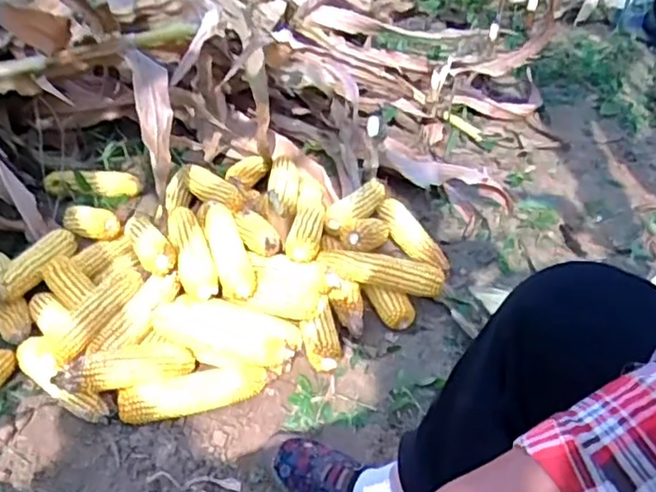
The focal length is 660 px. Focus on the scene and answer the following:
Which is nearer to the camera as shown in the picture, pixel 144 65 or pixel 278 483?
pixel 278 483

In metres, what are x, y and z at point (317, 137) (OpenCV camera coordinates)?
(-0.022, -0.233, 1.409)

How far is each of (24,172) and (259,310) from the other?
61.5 centimetres

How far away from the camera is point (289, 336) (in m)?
0.973

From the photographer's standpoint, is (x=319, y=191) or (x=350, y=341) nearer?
(x=350, y=341)

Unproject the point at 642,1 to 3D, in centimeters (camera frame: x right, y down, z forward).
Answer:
(88.4, -68.8, 185.0)

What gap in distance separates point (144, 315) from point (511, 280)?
611 mm

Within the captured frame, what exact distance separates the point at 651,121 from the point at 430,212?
0.666 metres

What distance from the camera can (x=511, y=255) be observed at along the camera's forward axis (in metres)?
1.178

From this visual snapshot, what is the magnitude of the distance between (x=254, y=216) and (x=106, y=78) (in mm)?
589

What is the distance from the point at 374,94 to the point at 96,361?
0.901m

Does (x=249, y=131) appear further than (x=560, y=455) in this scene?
Yes

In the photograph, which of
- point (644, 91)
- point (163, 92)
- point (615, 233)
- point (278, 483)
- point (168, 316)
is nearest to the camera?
point (278, 483)

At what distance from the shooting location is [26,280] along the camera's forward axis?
99.4 cm

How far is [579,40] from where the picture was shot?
6.212 feet

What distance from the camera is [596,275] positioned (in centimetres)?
48.5

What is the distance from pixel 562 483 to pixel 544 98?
1428 mm

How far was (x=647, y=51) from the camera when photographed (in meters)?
1.763

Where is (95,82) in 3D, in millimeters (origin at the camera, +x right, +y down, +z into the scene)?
(-507, -355, 1434)

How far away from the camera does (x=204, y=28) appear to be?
3.811 ft

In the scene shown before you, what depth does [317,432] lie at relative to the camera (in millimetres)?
883

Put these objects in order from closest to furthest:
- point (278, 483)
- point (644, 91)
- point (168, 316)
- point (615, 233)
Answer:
point (278, 483), point (168, 316), point (615, 233), point (644, 91)

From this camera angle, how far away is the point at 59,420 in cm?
88.5
